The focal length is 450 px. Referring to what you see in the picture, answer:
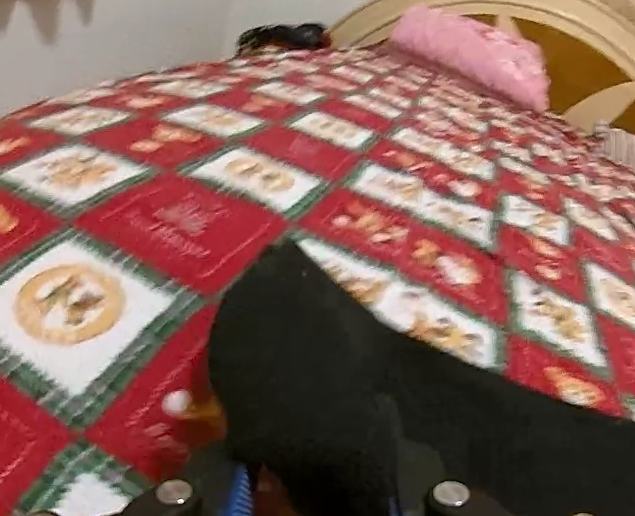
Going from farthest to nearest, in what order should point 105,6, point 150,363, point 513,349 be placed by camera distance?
point 105,6 → point 513,349 → point 150,363

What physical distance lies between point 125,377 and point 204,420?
0.038 meters

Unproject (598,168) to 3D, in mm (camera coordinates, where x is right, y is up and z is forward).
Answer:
(700, 235, 956)

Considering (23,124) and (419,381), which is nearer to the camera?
(419,381)

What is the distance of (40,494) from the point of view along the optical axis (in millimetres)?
115

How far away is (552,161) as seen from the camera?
31.08 inches

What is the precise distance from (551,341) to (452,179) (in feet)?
0.814

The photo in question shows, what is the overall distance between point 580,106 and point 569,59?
195 mm

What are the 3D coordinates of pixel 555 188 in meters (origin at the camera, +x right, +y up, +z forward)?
(0.338, 0.103, 0.573)

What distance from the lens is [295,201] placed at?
32.3cm

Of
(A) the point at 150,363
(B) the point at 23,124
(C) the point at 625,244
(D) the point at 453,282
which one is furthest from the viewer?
(C) the point at 625,244

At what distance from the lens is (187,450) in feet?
0.484

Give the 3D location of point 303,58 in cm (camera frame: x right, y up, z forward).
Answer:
(-3.0, 44.4, 93.3)

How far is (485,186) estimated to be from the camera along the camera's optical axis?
0.489 metres

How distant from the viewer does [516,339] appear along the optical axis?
25.8cm

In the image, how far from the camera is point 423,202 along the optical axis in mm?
395

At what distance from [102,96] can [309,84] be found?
329 mm

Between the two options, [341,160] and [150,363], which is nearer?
[150,363]

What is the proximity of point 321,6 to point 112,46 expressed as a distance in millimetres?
923

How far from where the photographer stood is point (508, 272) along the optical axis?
1.082 ft

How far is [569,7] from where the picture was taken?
1.384m

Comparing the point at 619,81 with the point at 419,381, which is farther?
the point at 619,81

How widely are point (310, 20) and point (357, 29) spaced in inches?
9.02
